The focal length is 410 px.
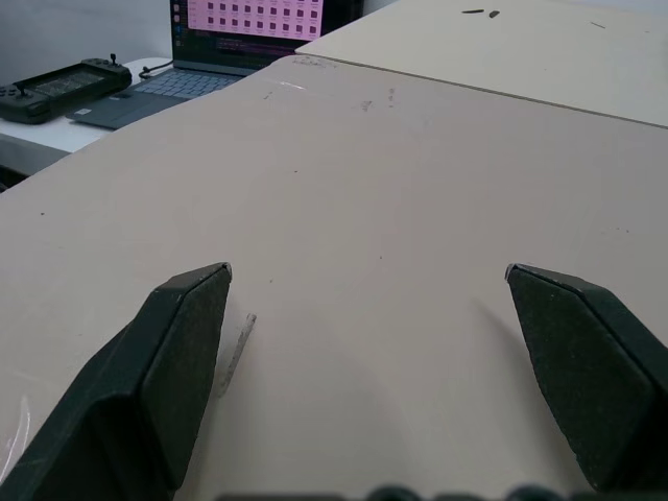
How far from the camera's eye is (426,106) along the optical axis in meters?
0.244

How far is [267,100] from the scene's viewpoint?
0.788ft

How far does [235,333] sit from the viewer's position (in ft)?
0.362

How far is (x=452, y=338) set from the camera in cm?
11.1

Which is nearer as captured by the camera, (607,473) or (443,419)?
(607,473)

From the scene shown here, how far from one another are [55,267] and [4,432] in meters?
0.052

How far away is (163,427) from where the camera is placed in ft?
0.205

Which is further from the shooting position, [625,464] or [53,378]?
[53,378]

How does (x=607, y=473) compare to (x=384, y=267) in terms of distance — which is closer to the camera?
(x=607, y=473)

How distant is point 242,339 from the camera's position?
109 millimetres

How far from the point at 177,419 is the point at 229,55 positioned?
0.783m

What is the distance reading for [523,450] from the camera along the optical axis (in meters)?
0.088

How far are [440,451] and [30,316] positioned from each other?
110mm

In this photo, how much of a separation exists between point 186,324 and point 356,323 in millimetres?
53

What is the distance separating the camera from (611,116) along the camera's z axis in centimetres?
24.3

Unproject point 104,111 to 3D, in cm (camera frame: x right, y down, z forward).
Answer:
(-31.5, -19.0, 56.0)

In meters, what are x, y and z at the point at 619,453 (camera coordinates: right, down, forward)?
(0.044, 0.032, 0.064)

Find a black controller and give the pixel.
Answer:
(63, 84)
